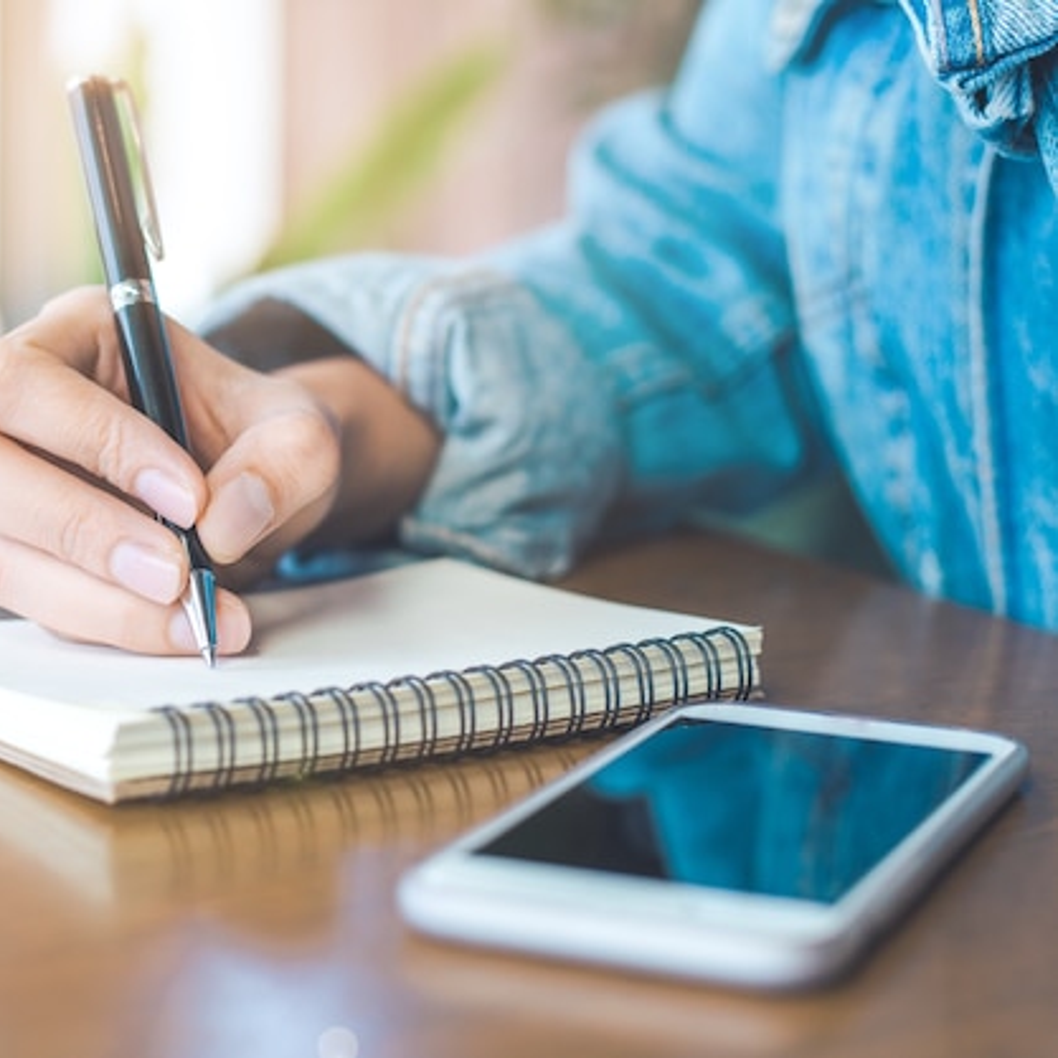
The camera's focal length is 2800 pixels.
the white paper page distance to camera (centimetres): 52.9
